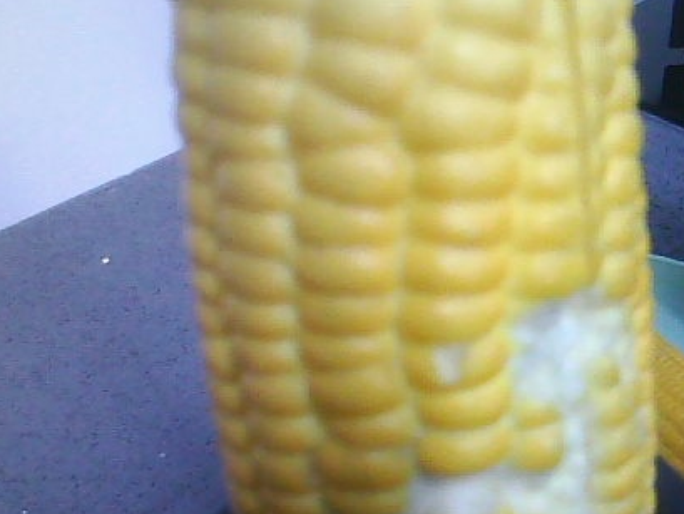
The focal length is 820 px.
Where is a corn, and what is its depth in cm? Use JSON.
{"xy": [412, 123], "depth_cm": 6.7}
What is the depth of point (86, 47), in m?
0.560
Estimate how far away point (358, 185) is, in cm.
6.9
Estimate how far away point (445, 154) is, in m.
0.068
